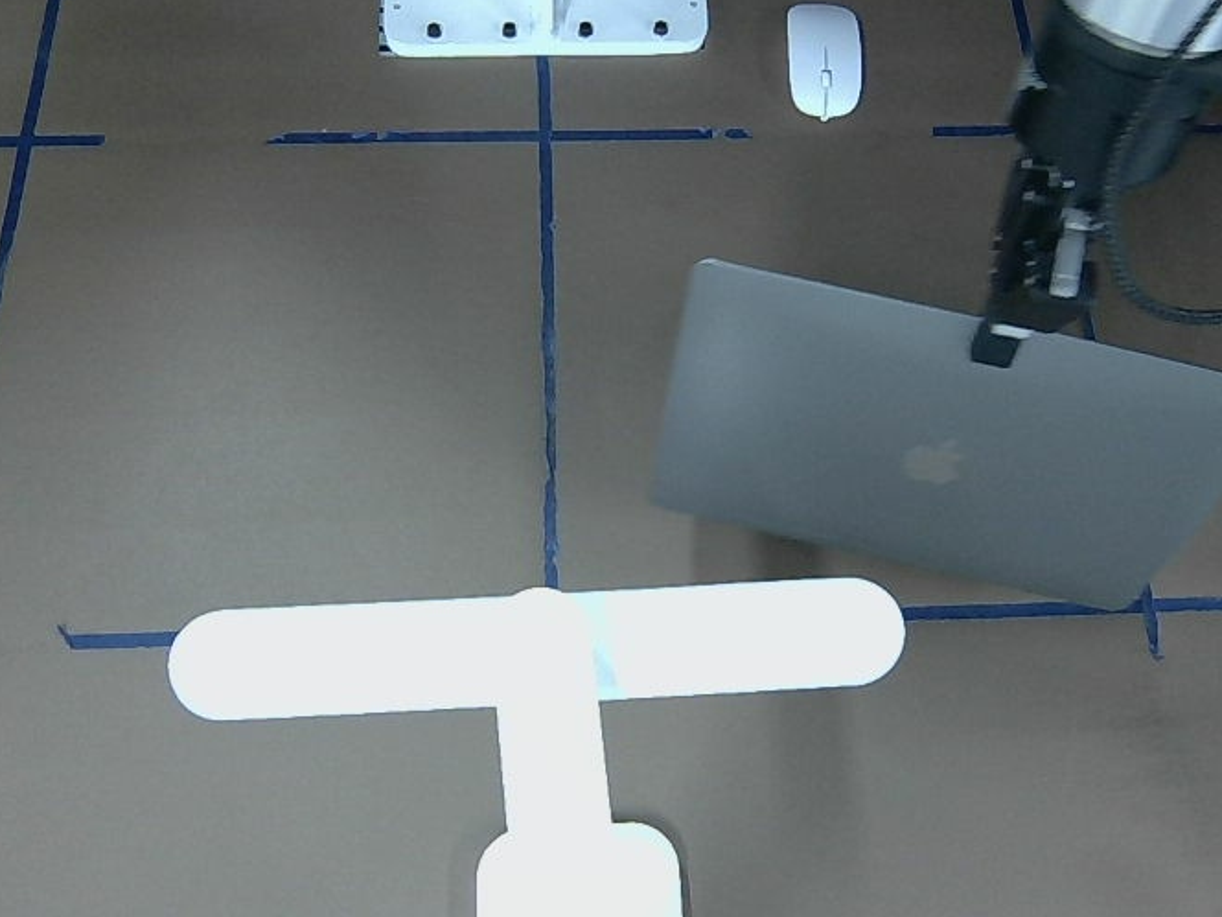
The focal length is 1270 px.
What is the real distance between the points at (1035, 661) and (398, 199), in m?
0.572
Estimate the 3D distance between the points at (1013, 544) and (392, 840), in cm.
41.4
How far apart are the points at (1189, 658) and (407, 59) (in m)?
0.734
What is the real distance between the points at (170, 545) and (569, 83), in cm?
47.4
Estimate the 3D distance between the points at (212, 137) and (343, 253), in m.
0.151
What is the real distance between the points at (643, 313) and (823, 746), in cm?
33.4
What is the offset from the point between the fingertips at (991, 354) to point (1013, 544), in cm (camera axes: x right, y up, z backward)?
4.2, -10.1, -10.4
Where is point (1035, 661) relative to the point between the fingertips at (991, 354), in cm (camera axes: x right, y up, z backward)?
8.5, -18.5, -20.2
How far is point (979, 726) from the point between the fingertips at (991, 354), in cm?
28.8
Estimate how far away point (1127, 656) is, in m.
0.845
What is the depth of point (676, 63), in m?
1.030
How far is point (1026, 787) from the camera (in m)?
0.807
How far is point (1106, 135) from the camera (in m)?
0.507
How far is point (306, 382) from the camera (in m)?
0.902
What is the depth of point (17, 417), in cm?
88.0
